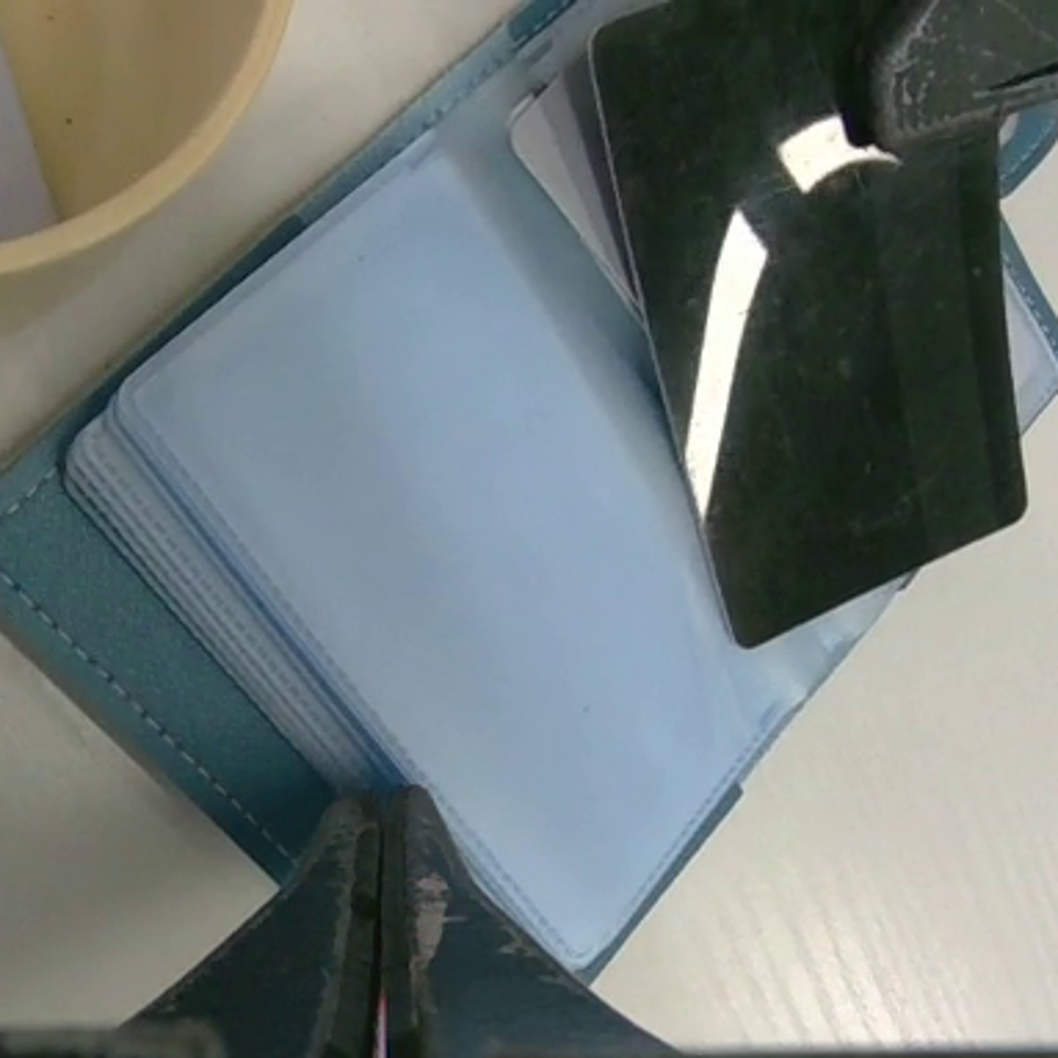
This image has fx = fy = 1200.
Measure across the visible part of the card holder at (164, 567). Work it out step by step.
Real size: about 9.9 cm
Edges: (249, 254), (730, 799)
Apparent size = sqrt((730 - 249)^2 + (799 - 254)^2) = 727 px
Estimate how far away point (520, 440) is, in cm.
15.3
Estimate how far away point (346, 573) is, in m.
0.14
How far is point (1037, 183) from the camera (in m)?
0.20
